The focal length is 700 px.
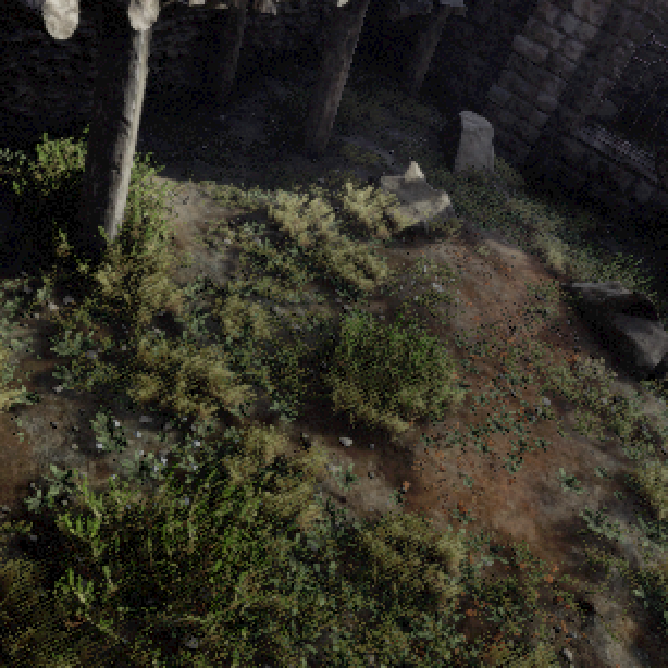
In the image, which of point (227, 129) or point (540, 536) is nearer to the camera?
point (540, 536)

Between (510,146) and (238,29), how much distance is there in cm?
687

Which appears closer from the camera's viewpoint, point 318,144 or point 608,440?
point 608,440

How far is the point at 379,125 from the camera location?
1283 centimetres

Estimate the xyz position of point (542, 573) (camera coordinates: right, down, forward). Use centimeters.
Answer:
(184, 214, 602)

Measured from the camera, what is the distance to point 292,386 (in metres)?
6.92

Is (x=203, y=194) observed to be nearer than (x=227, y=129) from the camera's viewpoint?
Yes

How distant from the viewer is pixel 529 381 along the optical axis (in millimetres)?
8123

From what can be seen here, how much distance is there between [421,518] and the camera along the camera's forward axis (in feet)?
19.2

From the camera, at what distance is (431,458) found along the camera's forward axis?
6708 mm

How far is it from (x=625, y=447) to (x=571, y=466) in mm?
820

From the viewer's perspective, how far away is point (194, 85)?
10.7 metres

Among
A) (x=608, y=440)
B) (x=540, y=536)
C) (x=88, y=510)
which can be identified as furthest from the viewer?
(x=608, y=440)

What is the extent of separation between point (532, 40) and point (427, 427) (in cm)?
1057

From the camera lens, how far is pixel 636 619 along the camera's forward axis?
589cm

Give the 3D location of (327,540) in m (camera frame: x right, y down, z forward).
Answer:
(-0.06, 1.73, 5.59)

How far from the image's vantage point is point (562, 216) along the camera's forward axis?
1402 cm

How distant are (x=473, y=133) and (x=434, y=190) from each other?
241cm

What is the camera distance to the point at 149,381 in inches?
241

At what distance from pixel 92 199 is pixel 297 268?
103 inches

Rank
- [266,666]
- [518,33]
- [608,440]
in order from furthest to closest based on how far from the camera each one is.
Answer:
[518,33]
[608,440]
[266,666]

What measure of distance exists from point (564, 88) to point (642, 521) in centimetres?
1058

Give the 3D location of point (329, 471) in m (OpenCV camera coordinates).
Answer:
(-0.05, 1.25, 6.12)
